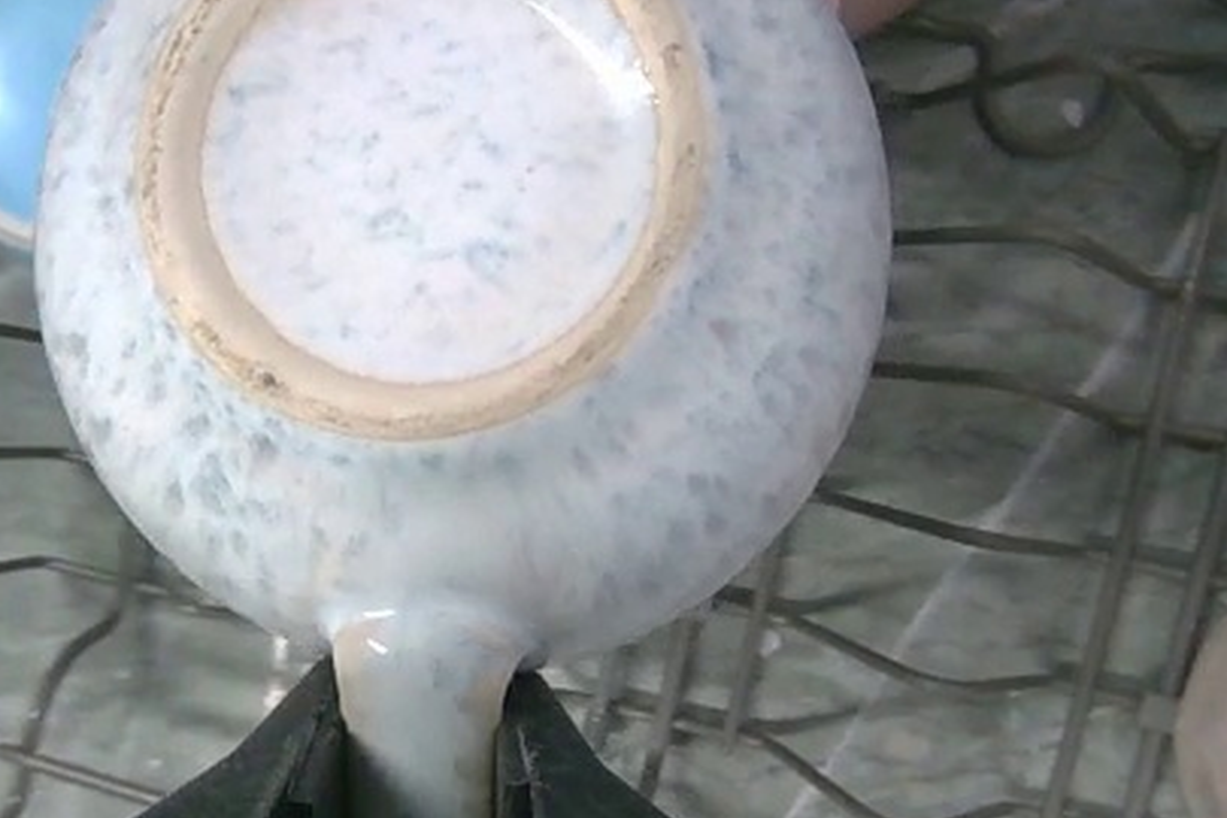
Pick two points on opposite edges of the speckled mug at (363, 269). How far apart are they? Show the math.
Physical size ≈ 8.9 cm
Edge pixels: (78, 62), (754, 553)
Size in pixels = √((754 - 78)² + (553 - 62)²) = 835 px
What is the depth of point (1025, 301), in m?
0.256
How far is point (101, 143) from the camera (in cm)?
12.1
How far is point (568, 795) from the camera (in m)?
0.101
